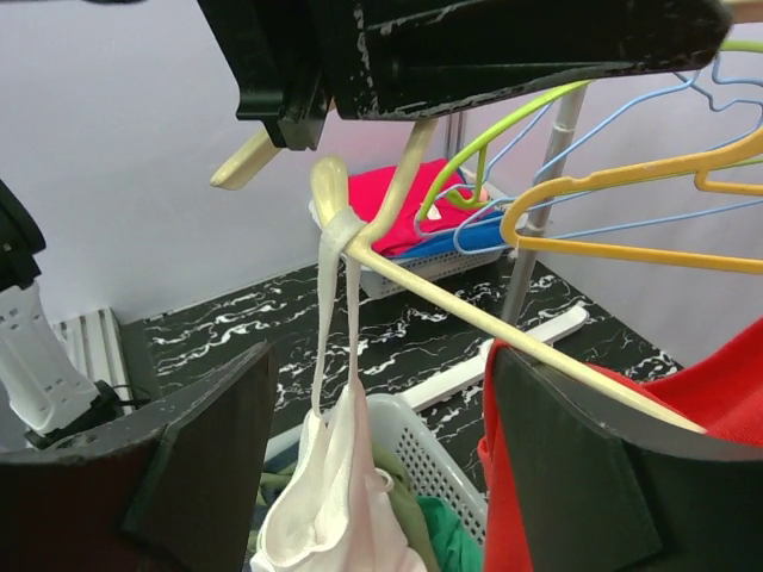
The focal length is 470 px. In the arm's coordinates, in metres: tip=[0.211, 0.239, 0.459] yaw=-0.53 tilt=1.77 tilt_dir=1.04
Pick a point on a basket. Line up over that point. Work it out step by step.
Basket: pixel (398, 429)
Spot straight below the gripper: (380, 351)
Offset right in the picture ≈ 0.018 m
Offset up in the picture ≈ 0.219 m (measured parallel to the ground, though from here the point appears below the landing spot)
Picture right, in the arm's axes = (cos(yaw), sin(yaw)) = (cos(-0.53), sin(-0.53)) = (0.863, -0.506)
Picture up, in the arm's axes = (-sin(yaw), cos(yaw)) = (0.506, 0.863)
Move = offset right × picture right + offset up × picture up = 0.018 × (0.863, -0.506) + 0.219 × (0.506, 0.863) = (0.126, 0.180) m
Goal = tip + move = (0.211, 0.239) + (0.126, 0.180) = (0.337, 0.419) m
Length of the move = √(0.126² + 0.180²) = 0.220 m
Lined up already (within 0.02 m)? 0.220 ≥ 0.02, so no
